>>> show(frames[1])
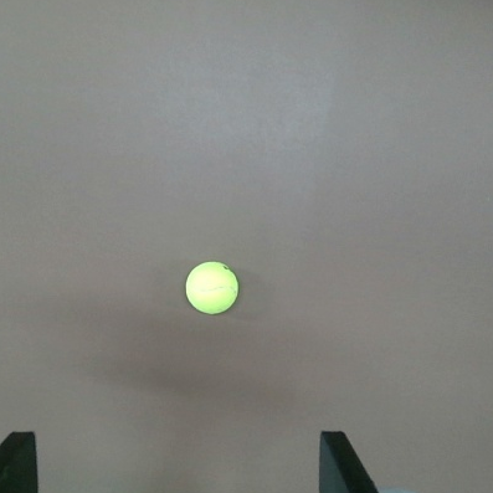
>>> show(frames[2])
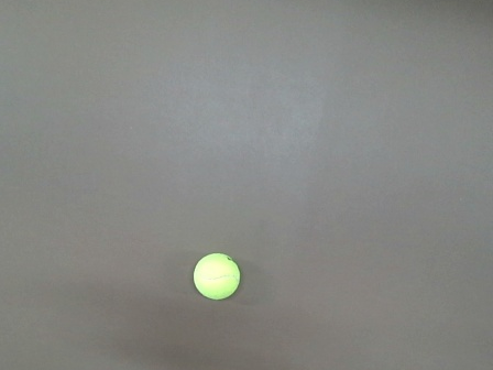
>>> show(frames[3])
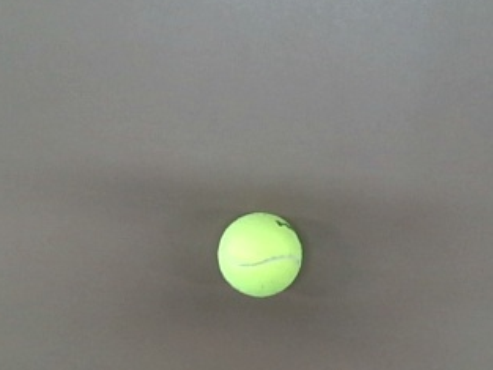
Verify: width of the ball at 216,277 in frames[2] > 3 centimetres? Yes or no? yes
